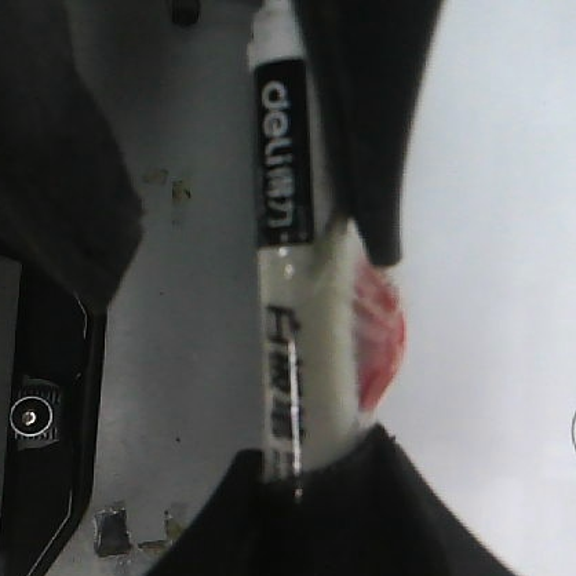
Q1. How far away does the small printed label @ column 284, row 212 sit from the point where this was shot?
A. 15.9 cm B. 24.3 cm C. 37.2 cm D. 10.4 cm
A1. D.

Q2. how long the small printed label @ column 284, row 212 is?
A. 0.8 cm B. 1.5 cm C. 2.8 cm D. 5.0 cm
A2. C.

